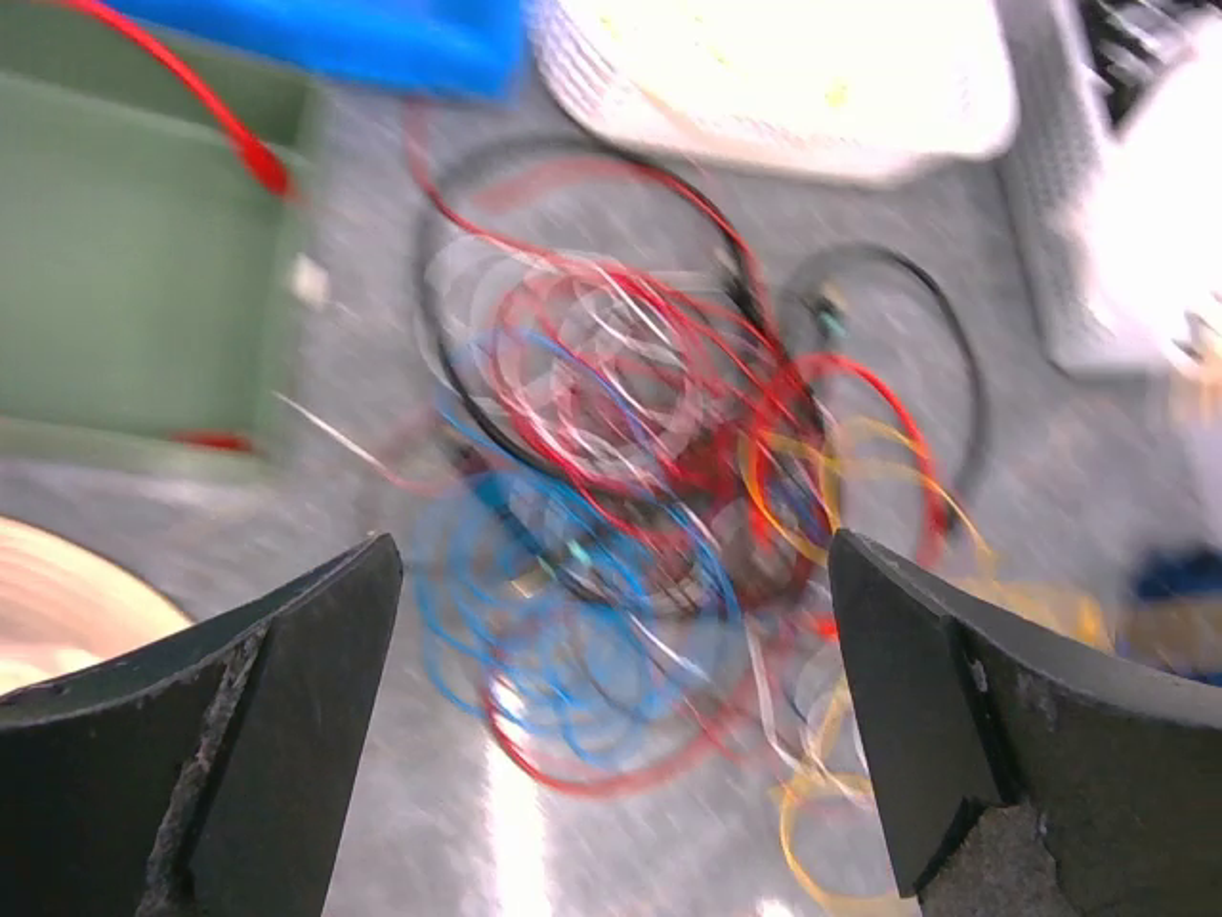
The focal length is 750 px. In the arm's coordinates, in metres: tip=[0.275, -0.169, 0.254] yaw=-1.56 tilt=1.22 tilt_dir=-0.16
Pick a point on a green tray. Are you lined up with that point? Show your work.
Green tray: pixel (146, 253)
Where the gripper would land if lowered vertically: (413, 638)
Offset right in the image ≈ -0.139 m
Offset up in the image ≈ 0.172 m
Image right, in the arm's axes = (cos(yaw), sin(yaw)) = (cos(-1.56), sin(-1.56)) = (0.011, -1.000)
Image up, in the arm's axes = (-sin(yaw), cos(yaw)) = (1.000, 0.011)
Move = offset right · image right + offset up · image up = -0.139 · (0.011, -1.000) + 0.172 · (1.000, 0.011) = (0.170, 0.141) m
Goal = tip + move = (0.275, -0.169) + (0.170, 0.141) = (0.445, -0.028) m
Length of the move = √(0.170² + 0.141²) = 0.221 m
Lined up (within 0.02 m)? 0.221 ≥ 0.02, so no
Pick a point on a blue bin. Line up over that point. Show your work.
Blue bin: pixel (409, 46)
Where the gripper would land if lowered vertically: (413, 638)
Offset right in the image ≈ -0.035 m
Offset up in the image ≈ 0.289 m
Image right, in the arm's axes = (cos(yaw), sin(yaw)) = (cos(-1.56), sin(-1.56)) = (0.011, -1.000)
Image up, in the arm's axes = (-sin(yaw), cos(yaw)) = (1.000, 0.011)
Move = offset right · image right + offset up · image up = -0.035 · (0.011, -1.000) + 0.289 · (1.000, 0.011) = (0.289, 0.038) m
Goal = tip + move = (0.275, -0.169) + (0.289, 0.038) = (0.564, -0.131) m
Length of the move = √(0.289² + 0.038²) = 0.291 m
Lined up before moving (within 0.02 m)? 0.291 ≥ 0.02, so no
